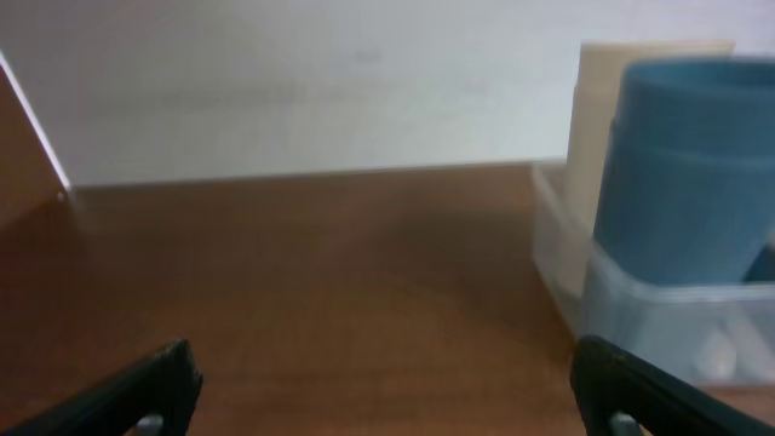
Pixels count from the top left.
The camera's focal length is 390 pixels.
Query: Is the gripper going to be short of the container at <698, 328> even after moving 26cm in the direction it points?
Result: no
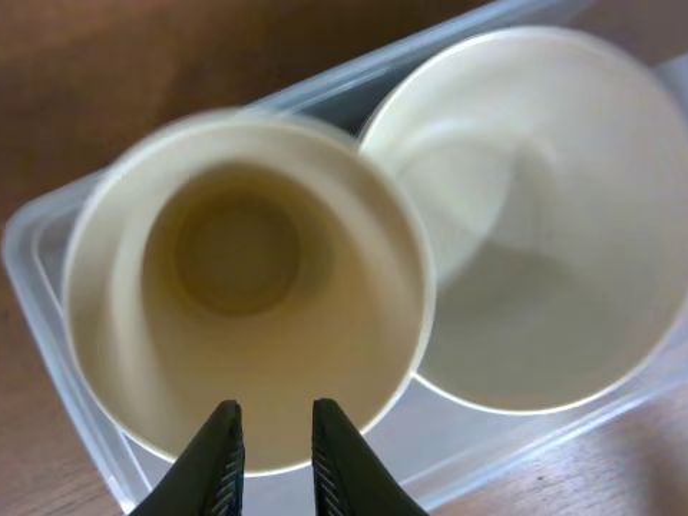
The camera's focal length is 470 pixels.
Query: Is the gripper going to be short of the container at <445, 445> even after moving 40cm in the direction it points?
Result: no
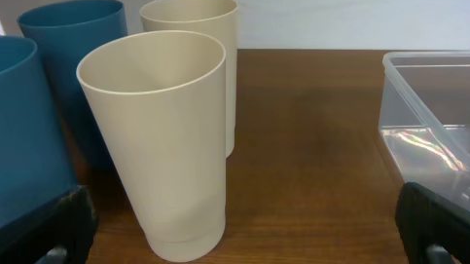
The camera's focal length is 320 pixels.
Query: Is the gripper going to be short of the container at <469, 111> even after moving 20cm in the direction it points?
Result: yes
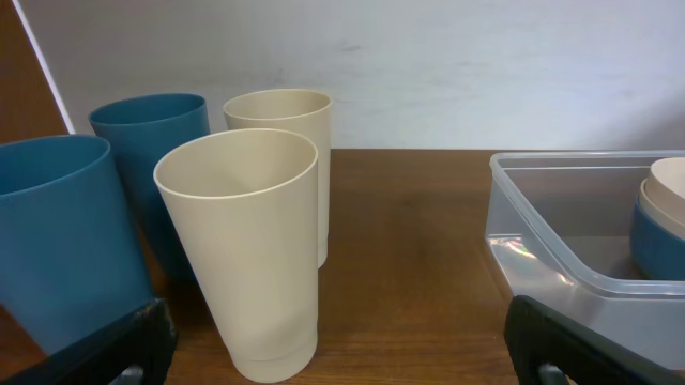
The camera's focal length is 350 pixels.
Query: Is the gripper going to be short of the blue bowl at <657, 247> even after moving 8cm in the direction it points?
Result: yes
